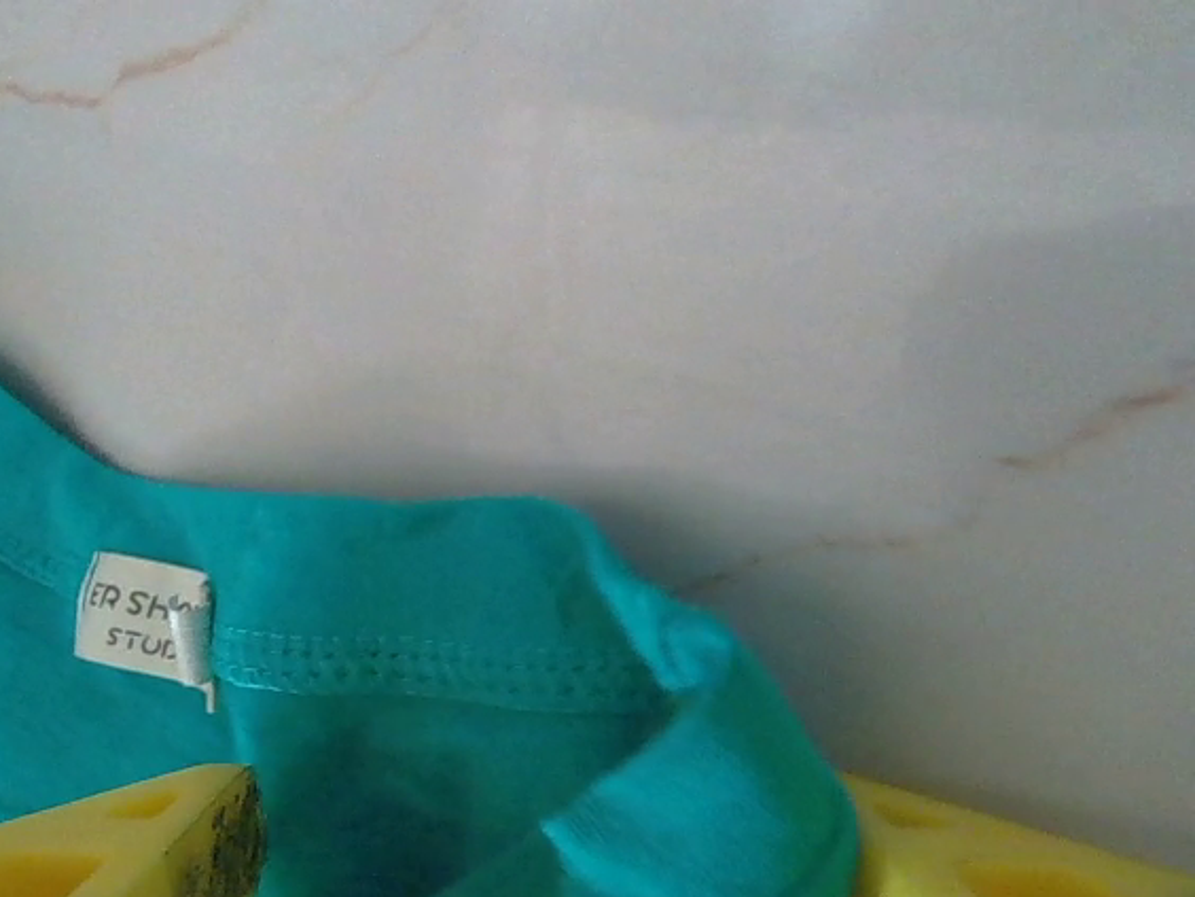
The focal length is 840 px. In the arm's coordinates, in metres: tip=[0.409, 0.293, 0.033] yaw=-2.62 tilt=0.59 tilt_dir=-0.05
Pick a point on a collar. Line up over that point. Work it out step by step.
Collar: at (446, 662)
Going straight down, the gripper lands at: (524, 807)
Offset right in the picture ≈ -0.009 m
Offset up in the picture ≈ 0.016 m
Picture right, in the arm's axes = (cos(yaw), sin(yaw)) = (cos(-2.62), sin(-2.62)) = (-0.867, -0.498)
Picture up, in the arm's axes = (-sin(yaw), cos(yaw)) = (0.498, -0.867)
Move = offset right × picture right + offset up × picture up = -0.009 × (-0.867, -0.498) + 0.016 × (0.498, -0.867) = (0.016, -0.009) m
Goal = tip + move = (0.409, 0.293) + (0.016, -0.009) = (0.425, 0.284) m
Length of the move = √(0.016² + (-0.009)²) = 0.018 m
Lined up to begin with (within 0.02 m)? 0.018 < 0.02, so yes
